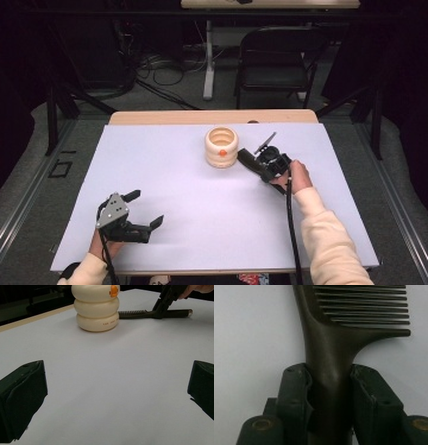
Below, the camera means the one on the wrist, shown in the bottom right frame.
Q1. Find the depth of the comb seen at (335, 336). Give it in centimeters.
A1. Looks like 8.6 centimeters.

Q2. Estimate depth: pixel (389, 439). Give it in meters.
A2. Maybe 0.071 meters.

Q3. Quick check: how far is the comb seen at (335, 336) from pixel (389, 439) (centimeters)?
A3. 3.7 centimeters

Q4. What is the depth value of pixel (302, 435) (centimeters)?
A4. About 7.0 centimeters.

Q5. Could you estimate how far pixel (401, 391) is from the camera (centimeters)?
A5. Roughly 11.5 centimeters.

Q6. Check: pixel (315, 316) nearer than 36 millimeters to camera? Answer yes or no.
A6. no

